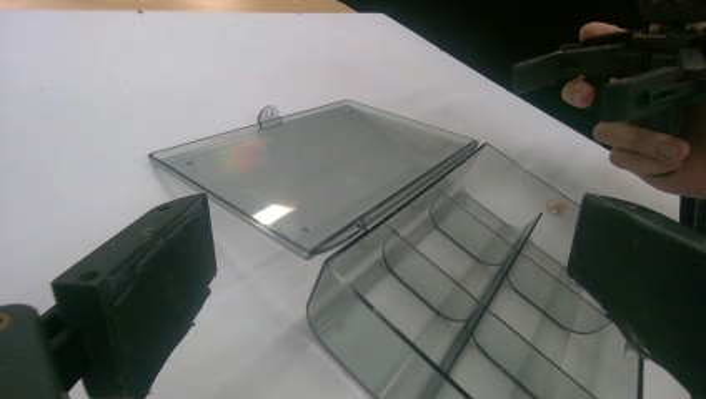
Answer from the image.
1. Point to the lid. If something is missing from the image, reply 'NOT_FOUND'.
(308, 167)
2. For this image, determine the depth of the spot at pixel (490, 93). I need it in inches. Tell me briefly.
About 19.2 inches.
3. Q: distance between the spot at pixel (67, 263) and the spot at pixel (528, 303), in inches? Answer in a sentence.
I get 9.5 inches.
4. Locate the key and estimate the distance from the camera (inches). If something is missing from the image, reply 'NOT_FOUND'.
NOT_FOUND
